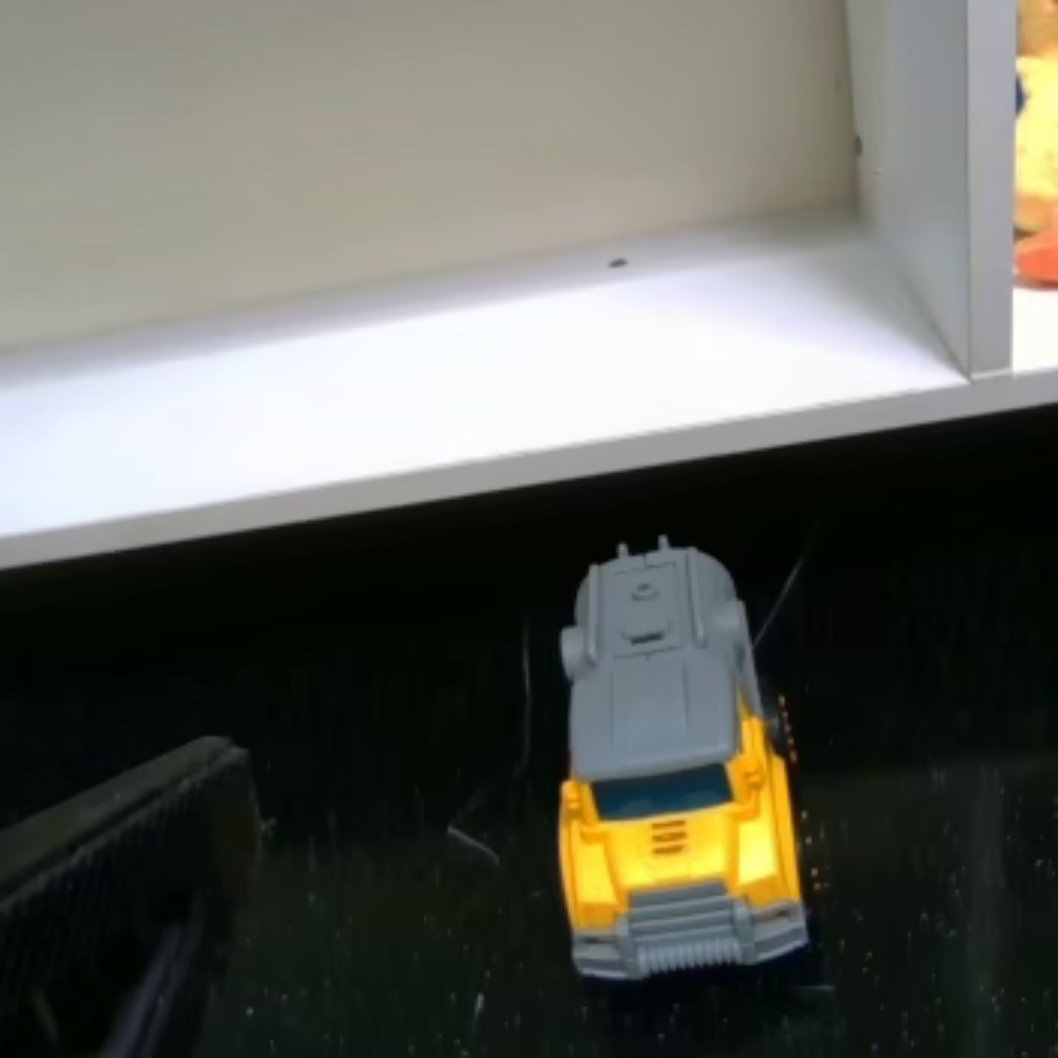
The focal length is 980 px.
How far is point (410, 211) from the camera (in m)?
0.45
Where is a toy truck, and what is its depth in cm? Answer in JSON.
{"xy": [674, 801], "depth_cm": 22.7}
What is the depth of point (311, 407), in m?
0.35
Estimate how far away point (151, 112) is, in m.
0.42
